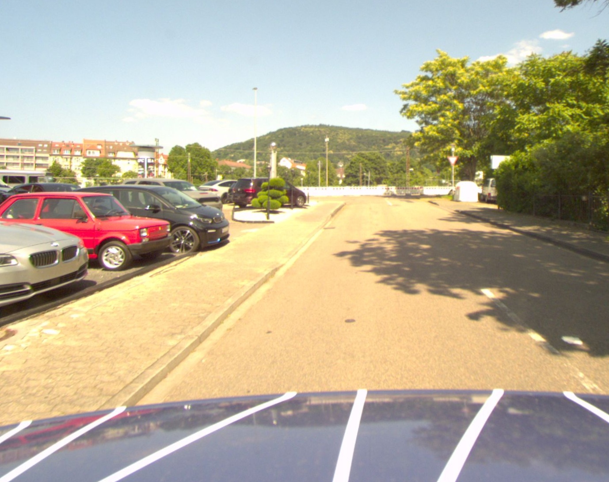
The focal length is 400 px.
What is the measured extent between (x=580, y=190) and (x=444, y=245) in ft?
19.6

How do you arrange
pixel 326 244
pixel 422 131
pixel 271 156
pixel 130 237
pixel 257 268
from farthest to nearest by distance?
pixel 422 131 → pixel 271 156 → pixel 326 244 → pixel 257 268 → pixel 130 237

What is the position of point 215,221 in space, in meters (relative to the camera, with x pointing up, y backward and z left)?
(0.51, -10.47, 2.11)

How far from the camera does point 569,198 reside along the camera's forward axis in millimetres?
13330

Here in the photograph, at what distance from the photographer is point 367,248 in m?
10.6

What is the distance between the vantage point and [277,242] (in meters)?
12.0

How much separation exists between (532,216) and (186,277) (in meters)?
14.5

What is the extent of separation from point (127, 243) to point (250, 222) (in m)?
9.54

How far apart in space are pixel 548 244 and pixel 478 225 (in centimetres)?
496

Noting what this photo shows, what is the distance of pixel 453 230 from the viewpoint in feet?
43.7

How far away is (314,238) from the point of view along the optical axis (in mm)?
12825

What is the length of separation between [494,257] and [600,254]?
2533 mm

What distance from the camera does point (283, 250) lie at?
35.5ft

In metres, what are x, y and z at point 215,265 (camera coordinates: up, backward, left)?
(-0.47, -8.96, 1.78)

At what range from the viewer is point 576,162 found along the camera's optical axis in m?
12.5

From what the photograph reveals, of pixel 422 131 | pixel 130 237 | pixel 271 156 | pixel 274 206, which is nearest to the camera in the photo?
pixel 130 237

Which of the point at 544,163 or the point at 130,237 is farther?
the point at 544,163

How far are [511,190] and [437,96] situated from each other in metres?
18.0

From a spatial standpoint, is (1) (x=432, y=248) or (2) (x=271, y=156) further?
(2) (x=271, y=156)

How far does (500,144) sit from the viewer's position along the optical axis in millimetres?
26485

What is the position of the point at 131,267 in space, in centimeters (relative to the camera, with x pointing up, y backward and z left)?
(-43, -795, 303)

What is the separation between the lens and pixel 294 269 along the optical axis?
340 inches

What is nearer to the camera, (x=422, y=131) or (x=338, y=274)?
(x=338, y=274)
